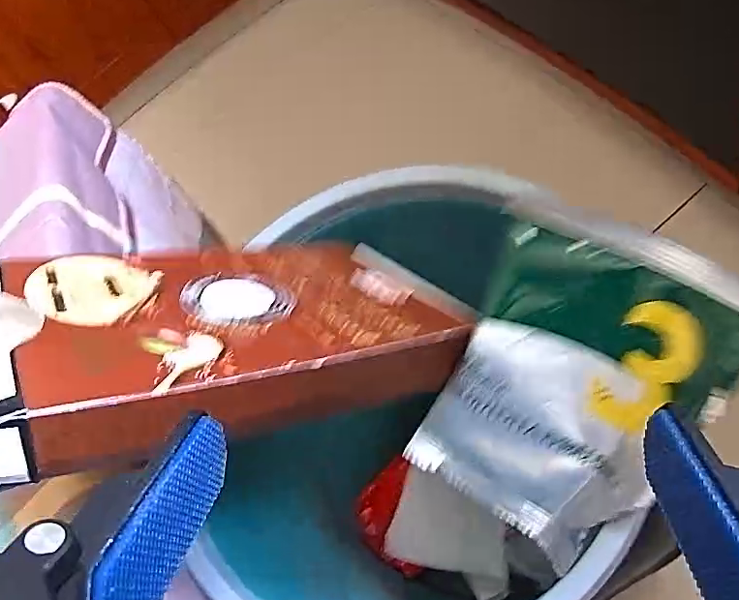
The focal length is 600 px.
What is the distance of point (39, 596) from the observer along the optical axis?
64 millimetres

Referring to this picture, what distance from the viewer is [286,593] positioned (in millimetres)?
259

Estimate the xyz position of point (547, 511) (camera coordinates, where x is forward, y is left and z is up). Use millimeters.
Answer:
(204, -64, -80)

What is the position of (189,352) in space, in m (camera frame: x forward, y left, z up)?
(0.181, 0.057, -0.017)

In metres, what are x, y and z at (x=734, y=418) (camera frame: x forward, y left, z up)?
(0.546, -0.388, -0.136)

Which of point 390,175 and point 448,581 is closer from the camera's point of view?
point 390,175

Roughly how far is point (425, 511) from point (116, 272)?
10.69 inches

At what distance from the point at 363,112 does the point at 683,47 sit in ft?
1.981

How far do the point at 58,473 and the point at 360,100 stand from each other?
0.955 metres

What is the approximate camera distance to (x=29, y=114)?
0.436 metres

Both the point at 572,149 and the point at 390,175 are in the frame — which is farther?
the point at 572,149

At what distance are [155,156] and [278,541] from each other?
1071mm

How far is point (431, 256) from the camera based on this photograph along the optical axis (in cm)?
32.7

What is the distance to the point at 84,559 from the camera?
0.076 m

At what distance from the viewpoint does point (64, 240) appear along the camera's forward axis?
0.322 metres

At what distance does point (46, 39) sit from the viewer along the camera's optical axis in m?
1.064

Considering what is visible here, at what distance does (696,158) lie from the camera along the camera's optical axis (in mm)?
604

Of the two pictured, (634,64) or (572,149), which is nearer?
(634,64)

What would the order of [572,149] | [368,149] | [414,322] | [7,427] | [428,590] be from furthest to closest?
[368,149]
[572,149]
[428,590]
[414,322]
[7,427]

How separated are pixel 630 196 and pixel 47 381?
728 mm

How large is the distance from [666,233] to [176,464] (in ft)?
2.324

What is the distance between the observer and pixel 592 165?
75.9 centimetres

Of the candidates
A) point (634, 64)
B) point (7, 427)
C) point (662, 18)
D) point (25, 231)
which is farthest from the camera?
point (634, 64)
